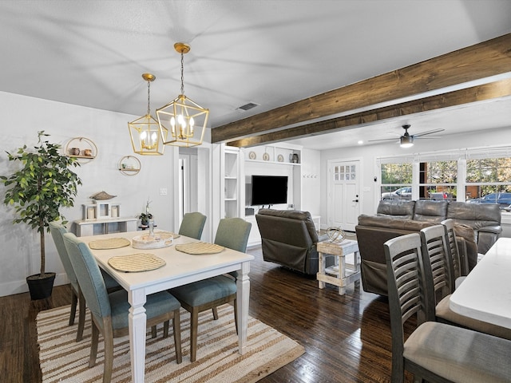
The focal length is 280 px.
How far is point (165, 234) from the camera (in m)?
3.03
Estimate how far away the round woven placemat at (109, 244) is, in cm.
261.3
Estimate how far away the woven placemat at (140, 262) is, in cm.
196.2
